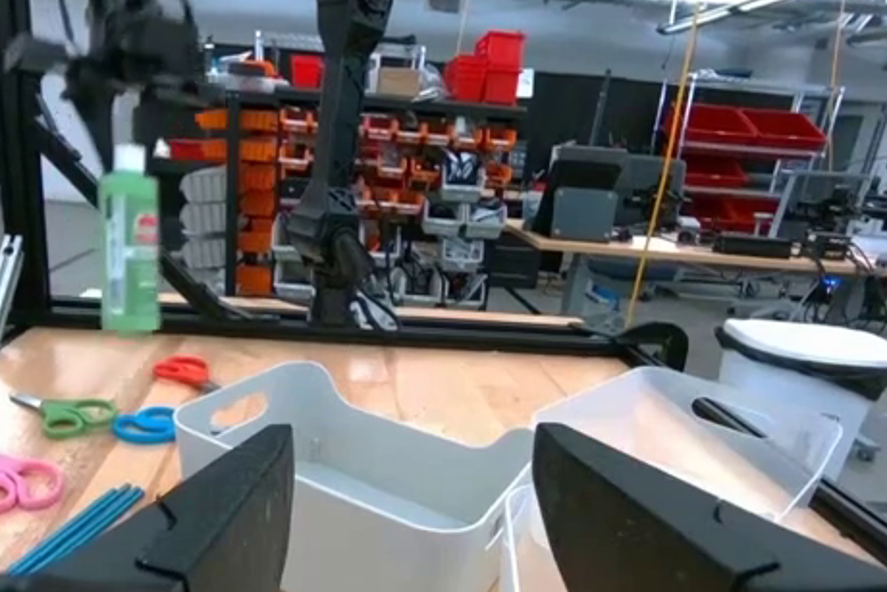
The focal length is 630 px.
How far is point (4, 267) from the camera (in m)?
0.680
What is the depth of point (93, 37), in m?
0.518
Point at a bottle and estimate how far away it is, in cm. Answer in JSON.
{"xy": [128, 186], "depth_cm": 53.3}
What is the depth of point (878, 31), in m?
4.200
